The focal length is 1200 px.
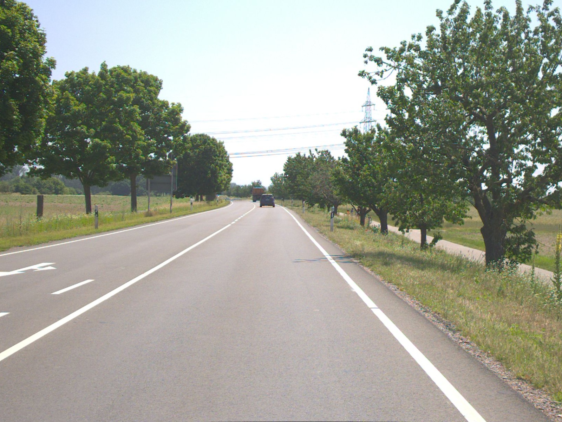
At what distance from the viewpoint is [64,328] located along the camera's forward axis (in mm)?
13534

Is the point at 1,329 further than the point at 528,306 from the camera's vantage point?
No

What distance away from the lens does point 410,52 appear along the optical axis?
3012 centimetres

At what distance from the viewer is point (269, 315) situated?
15.0 metres

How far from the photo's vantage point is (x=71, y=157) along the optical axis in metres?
65.1

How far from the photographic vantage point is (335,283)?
20184mm

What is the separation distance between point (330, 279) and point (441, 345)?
9.51 metres

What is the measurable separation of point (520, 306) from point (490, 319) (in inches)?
154

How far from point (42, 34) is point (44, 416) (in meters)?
30.7

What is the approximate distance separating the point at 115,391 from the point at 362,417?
2133 mm

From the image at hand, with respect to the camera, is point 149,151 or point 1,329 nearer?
point 1,329

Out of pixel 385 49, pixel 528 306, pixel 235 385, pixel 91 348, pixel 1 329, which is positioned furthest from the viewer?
pixel 385 49

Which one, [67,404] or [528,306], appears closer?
[67,404]

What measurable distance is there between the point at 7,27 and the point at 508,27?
15.5 m

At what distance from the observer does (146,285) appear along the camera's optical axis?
65.2 feet

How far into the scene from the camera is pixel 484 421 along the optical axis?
8.14 metres

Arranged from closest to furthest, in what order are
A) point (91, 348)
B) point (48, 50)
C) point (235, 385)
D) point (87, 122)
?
point (235, 385) < point (91, 348) < point (48, 50) < point (87, 122)

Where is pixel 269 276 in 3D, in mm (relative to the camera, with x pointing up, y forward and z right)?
(-1184, 21986, -213)

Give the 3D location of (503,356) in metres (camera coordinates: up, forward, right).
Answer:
(-1.36, 11.35, 2.11)

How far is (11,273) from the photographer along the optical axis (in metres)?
22.5

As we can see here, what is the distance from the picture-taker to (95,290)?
18.8 metres

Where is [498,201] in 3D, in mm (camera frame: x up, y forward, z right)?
(237, 29804, 5399)

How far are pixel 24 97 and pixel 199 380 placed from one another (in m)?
27.5
